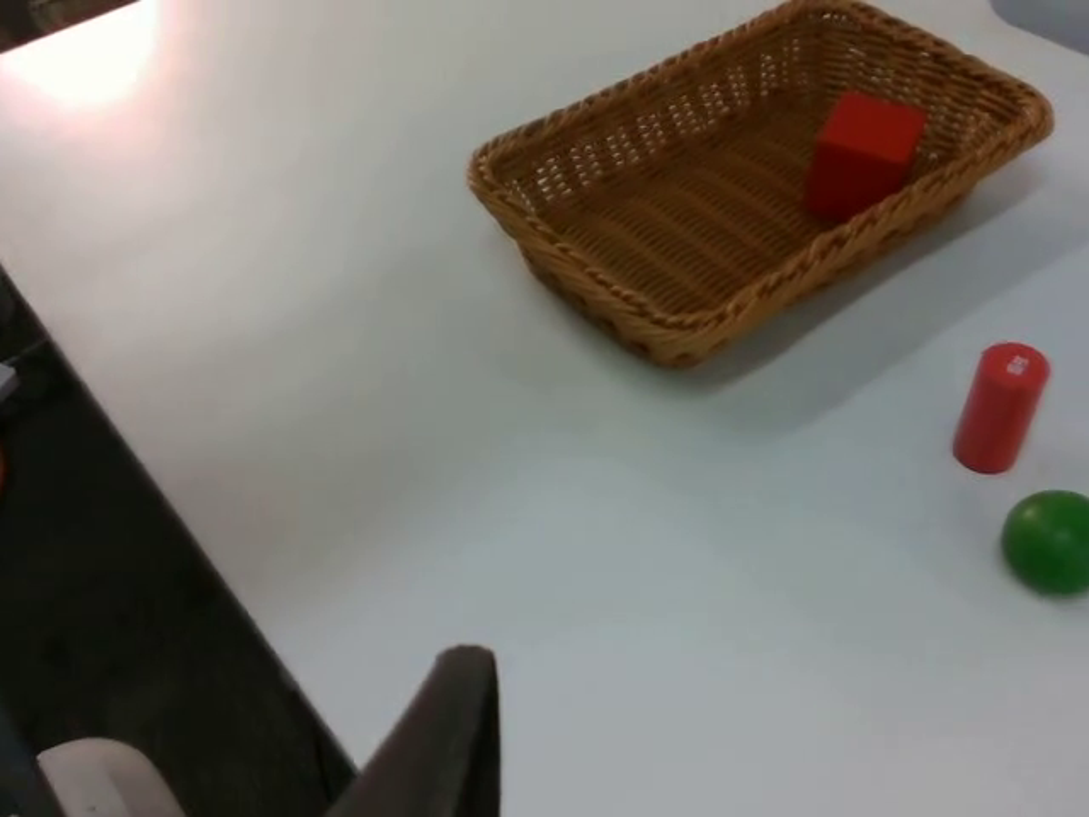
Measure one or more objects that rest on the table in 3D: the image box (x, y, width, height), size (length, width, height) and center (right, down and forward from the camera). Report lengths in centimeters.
red cylinder: [953, 342, 97, 133]; [2.8, 2.4, 5.9]; [20.5, 0.3, 47.5] cm

